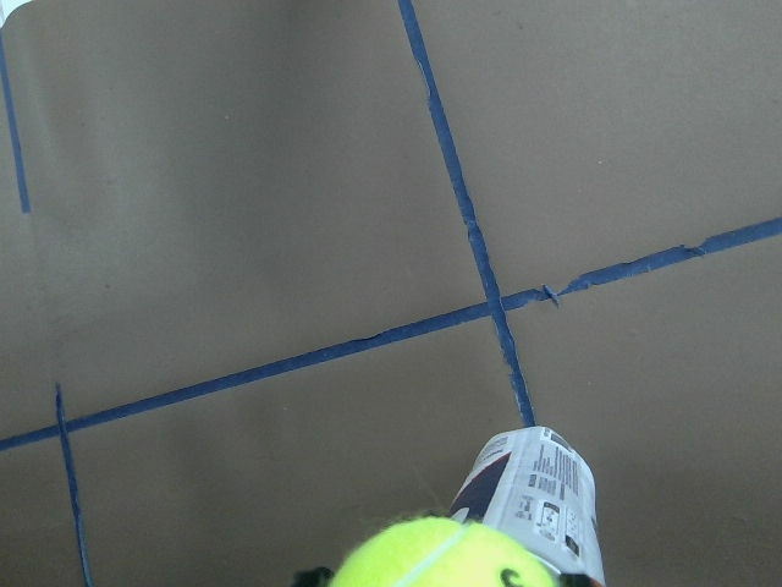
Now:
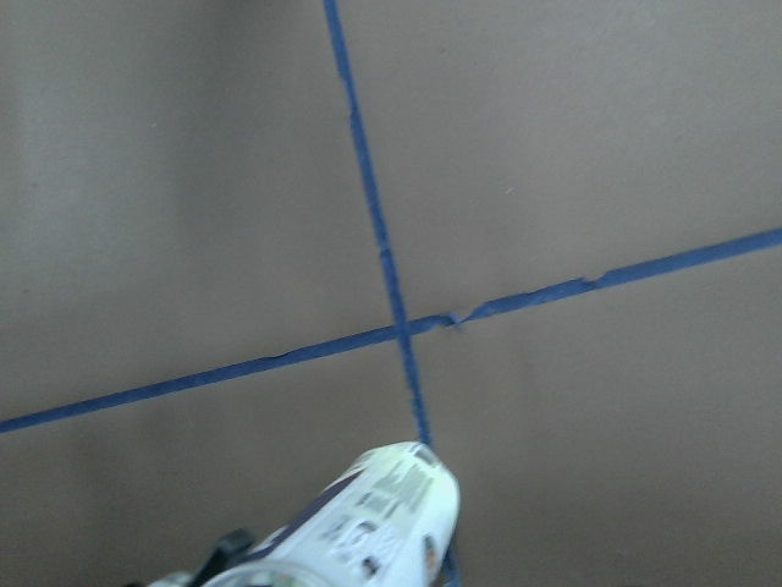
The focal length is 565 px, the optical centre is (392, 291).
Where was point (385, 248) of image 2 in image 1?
[473, 226]
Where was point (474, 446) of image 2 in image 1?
[578, 418]
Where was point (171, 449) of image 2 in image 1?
[265, 435]
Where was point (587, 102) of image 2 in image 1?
[678, 67]
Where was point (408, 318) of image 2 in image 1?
[502, 294]
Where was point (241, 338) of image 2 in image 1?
[330, 322]
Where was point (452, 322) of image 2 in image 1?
[549, 295]
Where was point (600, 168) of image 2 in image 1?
[696, 133]
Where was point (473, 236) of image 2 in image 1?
[566, 209]
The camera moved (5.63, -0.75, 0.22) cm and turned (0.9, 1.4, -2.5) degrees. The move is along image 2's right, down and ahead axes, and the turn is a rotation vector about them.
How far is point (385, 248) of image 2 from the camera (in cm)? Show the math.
In image 1: (473, 226)
Lens distortion: small
Without the rotation = (473, 226) rotated by (-0.9, -1.4, 2.5) degrees = (461, 238)
Parallax in x = 461 - 385 = 76 px
Pixels from centre = 461 - 392 = 69 px
Depth = (focal length × move right - pixels from centre × move ahead) / parallax = (565 × 5.63 - 69 × 0.22) / 76 = (3180.95 - 15.18) / 76 = 3165.77 / 76 = 41.7 cm
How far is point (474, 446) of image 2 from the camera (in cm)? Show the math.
In image 1: (578, 418)
Lens distortion: small
Without the rotation = (578, 418) rotated by (-0.9, -1.4, 2.5) degrees = (558, 434)
Parallax in x = 558 - 474 = 84 px
Pixels from centre = 558 - 392 = 166 px
Depth = (focal length × move right - pixels from centre × move ahead) / parallax = (565 × 5.63 - 166 × 0.22) / 84 = (3180.95 - 36.52) / 84 = 3144.43 / 84 = 37.4 cm
